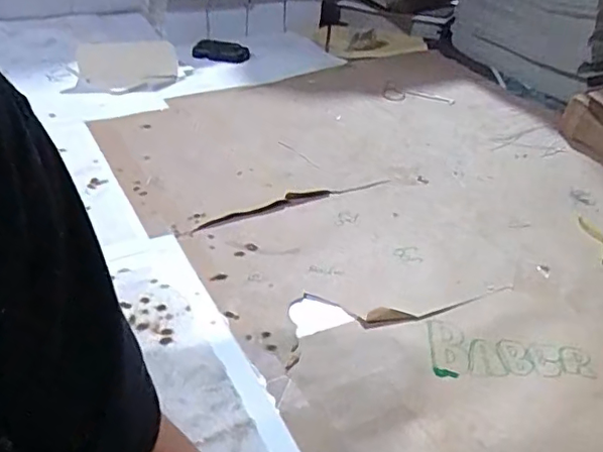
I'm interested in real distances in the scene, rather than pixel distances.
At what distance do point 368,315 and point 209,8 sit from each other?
3.082 ft

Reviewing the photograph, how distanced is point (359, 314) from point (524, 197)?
0.332 metres

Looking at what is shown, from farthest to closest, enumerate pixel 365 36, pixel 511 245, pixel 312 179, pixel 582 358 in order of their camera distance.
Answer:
pixel 365 36, pixel 312 179, pixel 511 245, pixel 582 358

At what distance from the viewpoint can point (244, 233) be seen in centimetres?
67.7

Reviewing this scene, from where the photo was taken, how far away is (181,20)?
1295mm

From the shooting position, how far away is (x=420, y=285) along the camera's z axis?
1.974 feet

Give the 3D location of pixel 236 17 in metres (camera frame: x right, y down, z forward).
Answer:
(-0.147, -0.472, 1.312)

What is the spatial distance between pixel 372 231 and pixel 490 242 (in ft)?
0.451

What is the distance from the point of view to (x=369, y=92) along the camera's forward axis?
1036 mm

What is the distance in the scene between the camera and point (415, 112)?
97.6 centimetres

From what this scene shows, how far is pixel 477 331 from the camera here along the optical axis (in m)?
0.549

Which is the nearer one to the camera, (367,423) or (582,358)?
(367,423)

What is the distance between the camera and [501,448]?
0.452 meters

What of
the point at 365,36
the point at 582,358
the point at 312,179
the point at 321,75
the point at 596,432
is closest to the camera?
the point at 596,432

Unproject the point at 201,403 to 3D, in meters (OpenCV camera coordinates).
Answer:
(-0.083, 0.146, 0.478)

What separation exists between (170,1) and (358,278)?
2.955 ft

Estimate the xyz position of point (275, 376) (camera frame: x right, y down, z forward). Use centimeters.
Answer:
(-2.2, 13.1, 50.2)

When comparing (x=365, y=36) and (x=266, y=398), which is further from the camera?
(x=365, y=36)

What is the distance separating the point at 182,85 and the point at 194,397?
2.360 feet

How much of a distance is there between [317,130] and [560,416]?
0.563 meters

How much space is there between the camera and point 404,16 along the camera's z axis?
131.2 cm

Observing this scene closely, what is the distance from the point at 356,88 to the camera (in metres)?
1.042

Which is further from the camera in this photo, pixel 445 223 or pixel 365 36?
pixel 365 36
